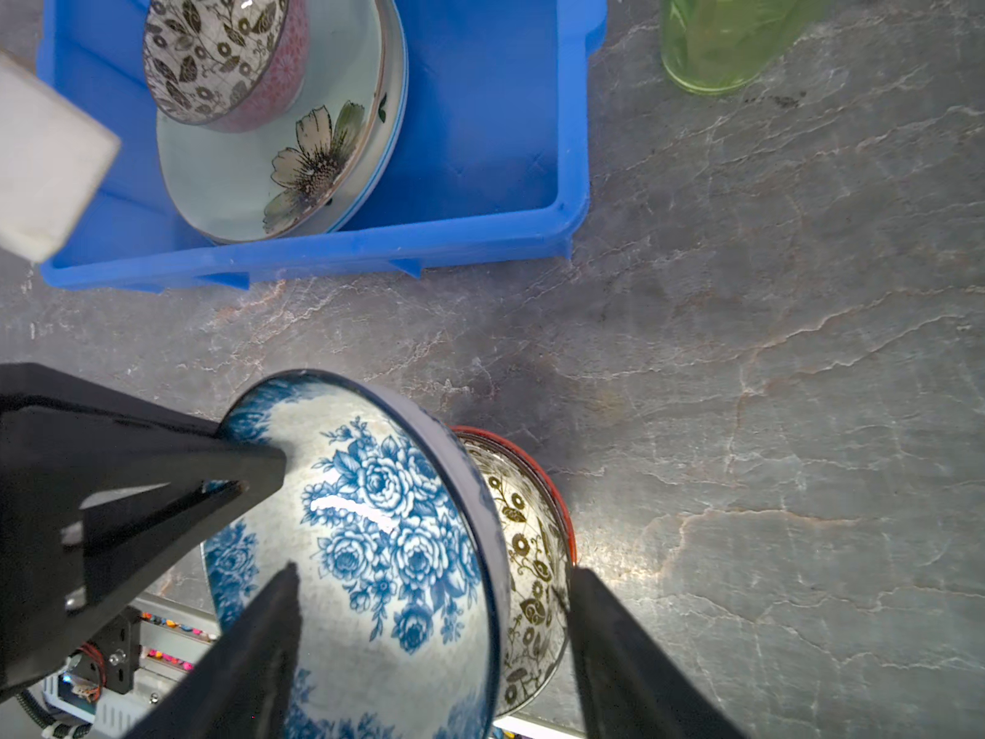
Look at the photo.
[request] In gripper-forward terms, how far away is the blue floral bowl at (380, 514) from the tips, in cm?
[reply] 6.0 cm more.
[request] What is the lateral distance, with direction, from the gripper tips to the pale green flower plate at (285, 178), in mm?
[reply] 101 mm left, approximately.
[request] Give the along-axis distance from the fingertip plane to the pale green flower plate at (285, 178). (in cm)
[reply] 25.4 cm ahead.
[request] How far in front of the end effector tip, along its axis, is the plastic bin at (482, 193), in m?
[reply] 0.233 m along the approach axis.
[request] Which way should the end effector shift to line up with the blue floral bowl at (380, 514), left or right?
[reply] left
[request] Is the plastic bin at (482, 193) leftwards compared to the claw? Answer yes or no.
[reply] No.
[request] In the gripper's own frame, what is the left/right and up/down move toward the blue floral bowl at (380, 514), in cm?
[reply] It's 2.0 cm left and 3.9 cm down in the gripper's frame.
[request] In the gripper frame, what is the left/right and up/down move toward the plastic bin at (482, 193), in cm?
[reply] In the end effector's frame, pointing the fingers straight at the plastic bin at (482, 193) calls for a shift of 3.6 cm right and 5.3 cm up.
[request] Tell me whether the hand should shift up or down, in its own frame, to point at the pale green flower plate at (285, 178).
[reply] Go up.
